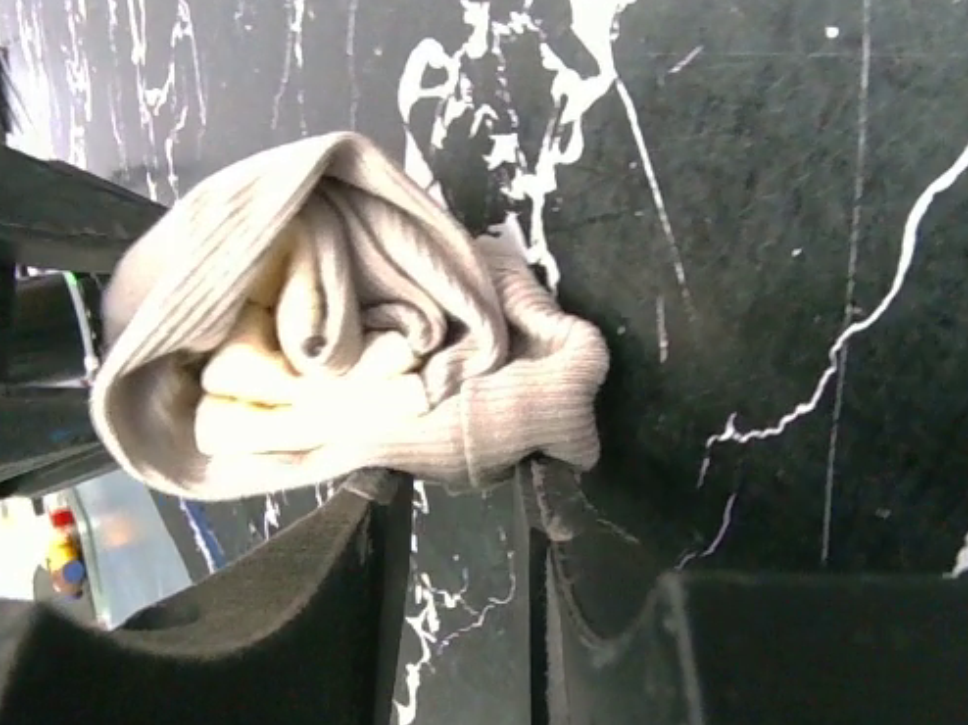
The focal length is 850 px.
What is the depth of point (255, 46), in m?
0.229
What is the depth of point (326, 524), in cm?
10.3
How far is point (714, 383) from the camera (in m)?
0.121
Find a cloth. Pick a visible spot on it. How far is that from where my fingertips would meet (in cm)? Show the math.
Where the fingertips would meet: pixel (460, 458), depth ≈ 14.9 cm
Cloth: pixel (345, 339), depth ≈ 12.9 cm
Forward = object depth - fingertip depth = 12.9 - 14.9 = -2.0 cm
Right of the fingertips ≈ -1.6 cm
Down from the fingertips ≈ -2.0 cm
Total distance = √(forward² + right² + down²) = √((-2.0)² + (-1.6)² + (-2.0)²) = 3.2 cm
